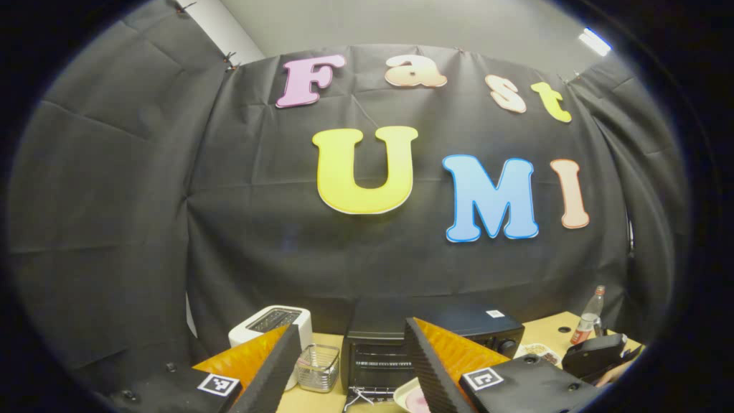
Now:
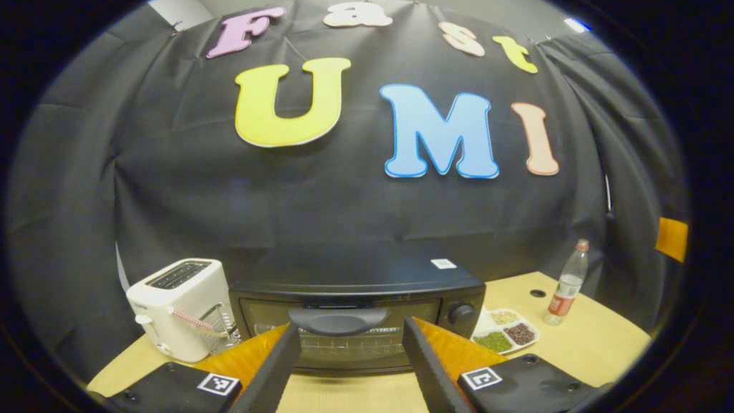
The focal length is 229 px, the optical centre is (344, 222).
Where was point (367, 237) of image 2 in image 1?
[430, 291]
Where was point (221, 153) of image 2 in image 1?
[302, 212]
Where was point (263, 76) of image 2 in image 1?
[340, 140]
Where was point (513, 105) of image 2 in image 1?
[551, 164]
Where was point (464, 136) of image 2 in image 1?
[511, 202]
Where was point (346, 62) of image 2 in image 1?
[414, 132]
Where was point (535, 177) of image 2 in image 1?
[568, 230]
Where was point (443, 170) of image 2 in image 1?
[493, 234]
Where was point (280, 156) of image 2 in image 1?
[357, 221]
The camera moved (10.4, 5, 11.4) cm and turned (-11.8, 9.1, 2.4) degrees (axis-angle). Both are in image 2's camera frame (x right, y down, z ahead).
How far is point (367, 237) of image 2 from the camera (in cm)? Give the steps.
In image 1: (430, 291)
Lens distortion: too large to triangulate
Depth by eye: about 61.8 cm
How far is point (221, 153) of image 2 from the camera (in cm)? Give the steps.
In image 1: (302, 212)
Lens distortion: too large to triangulate
Depth by eye: about 56.2 cm
